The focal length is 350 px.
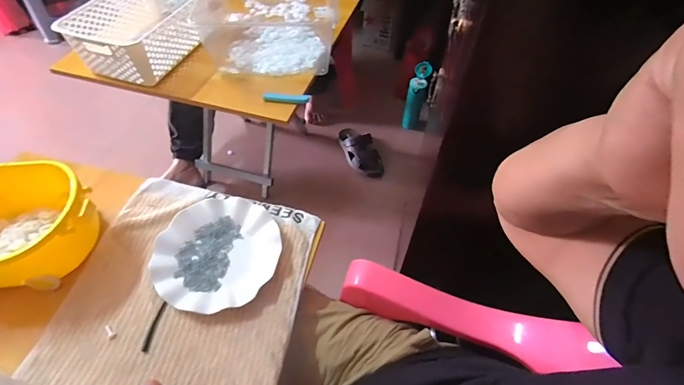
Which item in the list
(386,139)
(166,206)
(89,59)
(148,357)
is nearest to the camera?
(148,357)

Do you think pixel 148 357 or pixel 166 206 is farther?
pixel 166 206

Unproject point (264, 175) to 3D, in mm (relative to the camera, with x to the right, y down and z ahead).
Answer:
(-261, -58, 1189)

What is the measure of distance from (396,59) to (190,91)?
1309 millimetres

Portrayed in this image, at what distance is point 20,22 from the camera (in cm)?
192.1

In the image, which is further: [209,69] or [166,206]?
[209,69]

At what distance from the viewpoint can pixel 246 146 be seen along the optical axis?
4.615ft

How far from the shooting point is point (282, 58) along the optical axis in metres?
0.857

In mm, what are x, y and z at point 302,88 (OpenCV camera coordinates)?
(-92, -243, 826)

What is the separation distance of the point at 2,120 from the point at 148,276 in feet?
6.716

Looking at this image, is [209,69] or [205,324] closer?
[205,324]

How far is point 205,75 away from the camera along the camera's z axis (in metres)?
0.832

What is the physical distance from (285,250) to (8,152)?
6.785 ft

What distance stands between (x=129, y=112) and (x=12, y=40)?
3.505 ft

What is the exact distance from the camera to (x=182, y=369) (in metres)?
0.444

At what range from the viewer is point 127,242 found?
56.3 cm

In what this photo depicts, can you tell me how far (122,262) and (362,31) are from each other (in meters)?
1.621

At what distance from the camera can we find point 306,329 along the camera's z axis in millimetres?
592

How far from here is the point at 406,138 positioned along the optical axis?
1.437 m

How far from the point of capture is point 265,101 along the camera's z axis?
0.774 metres

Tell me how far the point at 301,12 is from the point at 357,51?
992mm

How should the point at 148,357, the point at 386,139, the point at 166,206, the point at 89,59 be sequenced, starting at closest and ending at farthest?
the point at 148,357 → the point at 166,206 → the point at 89,59 → the point at 386,139

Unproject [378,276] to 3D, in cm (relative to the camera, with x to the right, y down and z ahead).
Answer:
(5.6, 12.8, 54.0)
